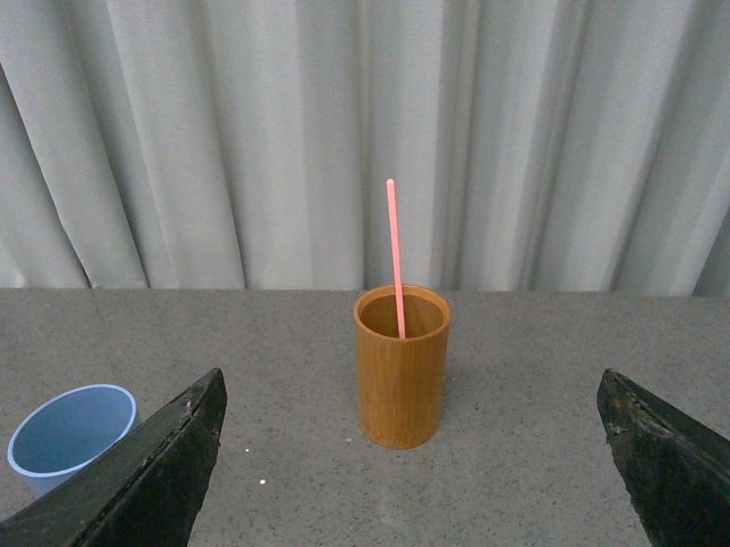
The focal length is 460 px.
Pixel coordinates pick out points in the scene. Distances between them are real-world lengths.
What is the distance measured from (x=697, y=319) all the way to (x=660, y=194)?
0.571 ft

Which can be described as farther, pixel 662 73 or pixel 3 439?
pixel 662 73

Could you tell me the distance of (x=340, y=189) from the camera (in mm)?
577

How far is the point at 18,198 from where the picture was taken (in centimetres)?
58.8

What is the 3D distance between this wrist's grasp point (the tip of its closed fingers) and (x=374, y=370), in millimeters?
282

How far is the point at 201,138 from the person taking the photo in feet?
1.770

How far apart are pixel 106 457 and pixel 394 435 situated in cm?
36.1

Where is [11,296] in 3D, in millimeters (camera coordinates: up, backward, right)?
(-26, -646, -508)

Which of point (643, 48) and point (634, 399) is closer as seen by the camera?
point (634, 399)

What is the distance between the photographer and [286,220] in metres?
0.608

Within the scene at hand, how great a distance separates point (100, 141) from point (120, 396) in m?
0.377

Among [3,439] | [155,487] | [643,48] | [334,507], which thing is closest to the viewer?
[155,487]

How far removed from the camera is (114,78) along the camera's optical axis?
53.0cm

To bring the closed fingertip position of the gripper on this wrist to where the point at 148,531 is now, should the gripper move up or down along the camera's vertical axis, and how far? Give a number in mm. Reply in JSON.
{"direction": "down", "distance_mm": 18}

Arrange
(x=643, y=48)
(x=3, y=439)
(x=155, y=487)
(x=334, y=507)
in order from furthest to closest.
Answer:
1. (x=643, y=48)
2. (x=3, y=439)
3. (x=334, y=507)
4. (x=155, y=487)

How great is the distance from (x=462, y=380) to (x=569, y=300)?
9.38 inches

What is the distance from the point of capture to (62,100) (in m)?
0.516

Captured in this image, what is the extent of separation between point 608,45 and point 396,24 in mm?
249

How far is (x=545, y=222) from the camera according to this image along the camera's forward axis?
26.28 inches

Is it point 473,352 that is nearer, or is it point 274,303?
point 473,352

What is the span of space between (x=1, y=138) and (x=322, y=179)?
39.1cm

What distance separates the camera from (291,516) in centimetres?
36.3

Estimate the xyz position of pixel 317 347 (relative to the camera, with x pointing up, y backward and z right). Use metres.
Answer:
(-0.081, -0.545, -0.057)

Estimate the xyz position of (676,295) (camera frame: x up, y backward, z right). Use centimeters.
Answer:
(-2.4, -65.2, 45.1)

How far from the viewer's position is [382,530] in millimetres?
353

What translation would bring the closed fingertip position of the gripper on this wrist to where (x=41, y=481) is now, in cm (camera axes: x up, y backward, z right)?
(-10.2, -17.5, -20.6)

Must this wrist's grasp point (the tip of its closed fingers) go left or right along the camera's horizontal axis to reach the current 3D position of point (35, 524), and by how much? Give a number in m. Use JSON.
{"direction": "left", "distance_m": 0.051}
